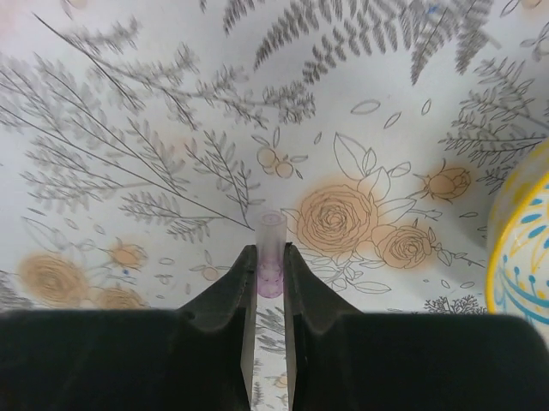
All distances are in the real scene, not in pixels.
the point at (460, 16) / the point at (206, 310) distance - 14.2 cm.
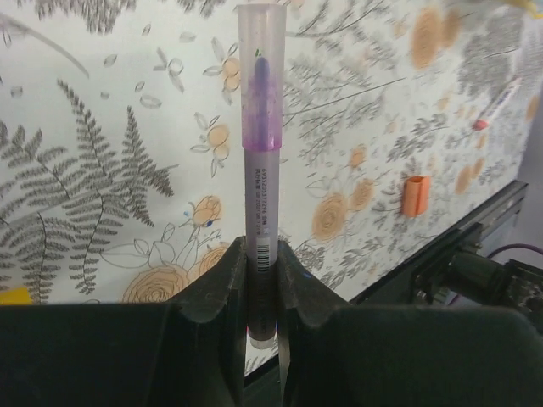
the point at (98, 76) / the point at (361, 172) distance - 20.9 cm.
